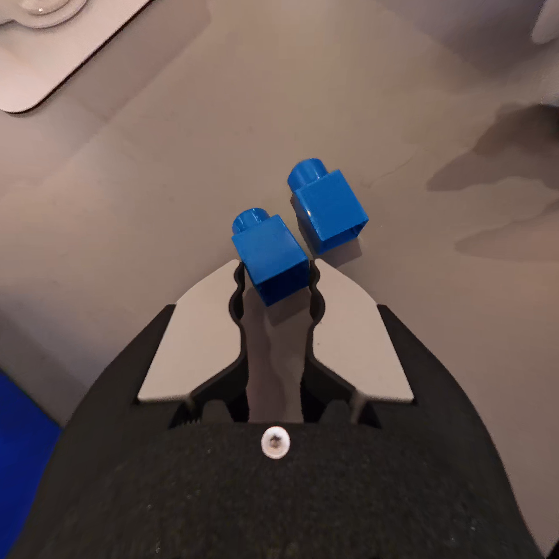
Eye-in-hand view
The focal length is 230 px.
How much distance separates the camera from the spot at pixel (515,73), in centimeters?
Roughly 17.9 cm.

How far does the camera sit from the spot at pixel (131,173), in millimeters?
The depth is 193 mm.

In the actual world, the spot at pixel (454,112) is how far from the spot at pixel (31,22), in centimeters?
Just about 38.4 cm.

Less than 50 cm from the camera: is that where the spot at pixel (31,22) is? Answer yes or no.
yes

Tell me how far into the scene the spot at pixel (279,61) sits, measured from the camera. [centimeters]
Maybe 20.0 cm.

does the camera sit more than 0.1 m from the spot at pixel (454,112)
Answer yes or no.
yes

